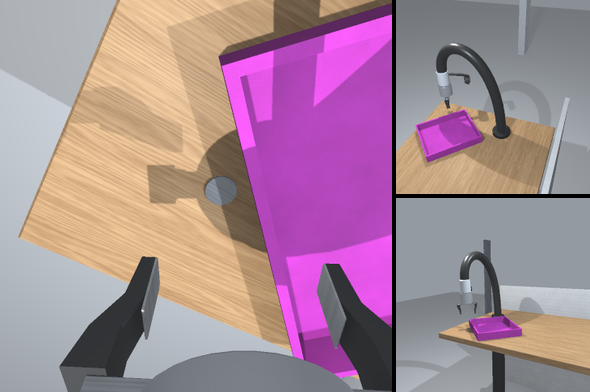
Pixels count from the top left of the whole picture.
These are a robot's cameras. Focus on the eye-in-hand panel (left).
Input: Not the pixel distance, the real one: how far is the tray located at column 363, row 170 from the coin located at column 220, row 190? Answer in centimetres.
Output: Close to 9.9 centimetres.
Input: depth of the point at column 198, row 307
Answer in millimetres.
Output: The camera is 294 millimetres from the point at column 198, row 307.
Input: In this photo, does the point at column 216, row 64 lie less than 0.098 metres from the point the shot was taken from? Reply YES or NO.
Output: NO
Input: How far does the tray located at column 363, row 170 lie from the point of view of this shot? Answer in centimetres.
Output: The depth is 22.3 centimetres.
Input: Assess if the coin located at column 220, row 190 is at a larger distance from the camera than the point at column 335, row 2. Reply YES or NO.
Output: YES
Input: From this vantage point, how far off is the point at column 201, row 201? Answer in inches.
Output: Approximately 9.5 inches.
